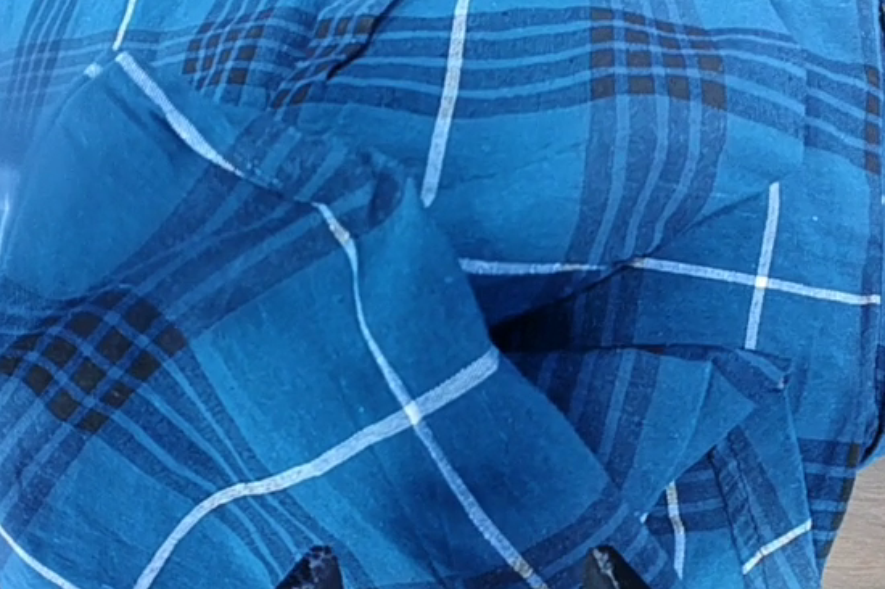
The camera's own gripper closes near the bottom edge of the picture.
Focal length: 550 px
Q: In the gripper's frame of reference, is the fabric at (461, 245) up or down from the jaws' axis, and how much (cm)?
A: Go 4.9 cm up.
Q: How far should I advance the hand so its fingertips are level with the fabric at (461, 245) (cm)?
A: Close to 4.6 cm.
